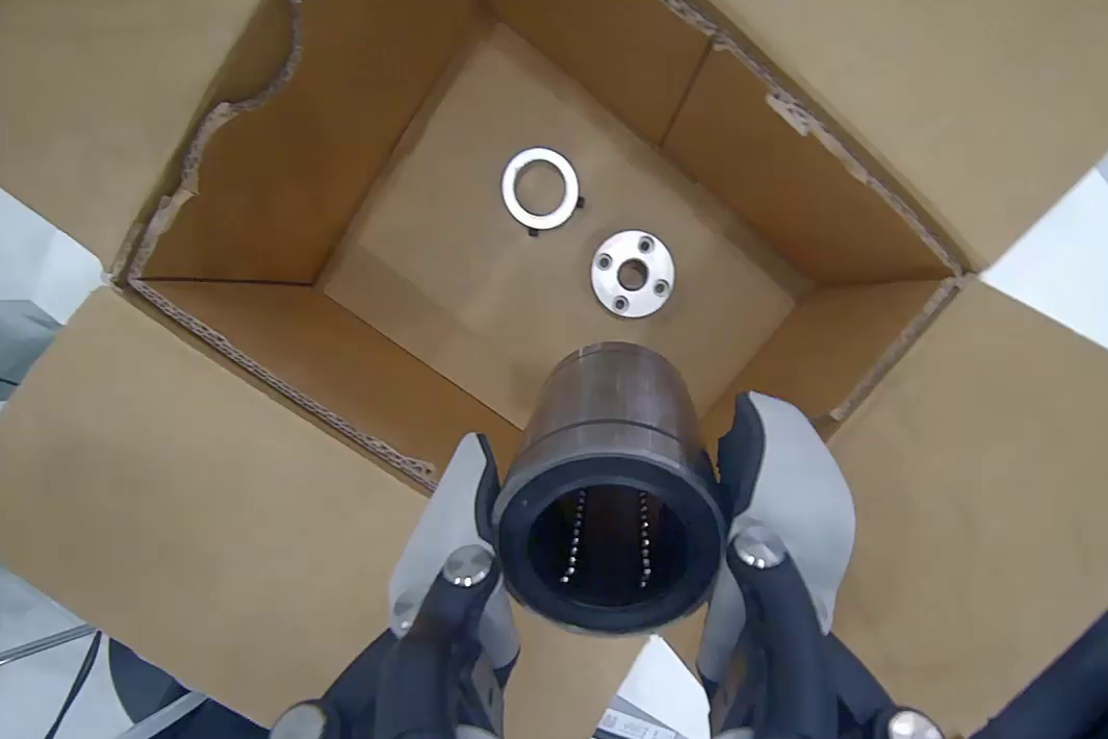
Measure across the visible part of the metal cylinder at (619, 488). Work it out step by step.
Actual size ≈ 4.2 cm
Edges: (501, 488), (716, 488)
Size in the image = 716 − 501 = 215 px
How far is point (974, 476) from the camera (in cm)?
21.0
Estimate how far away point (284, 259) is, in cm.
29.8
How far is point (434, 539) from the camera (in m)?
0.094
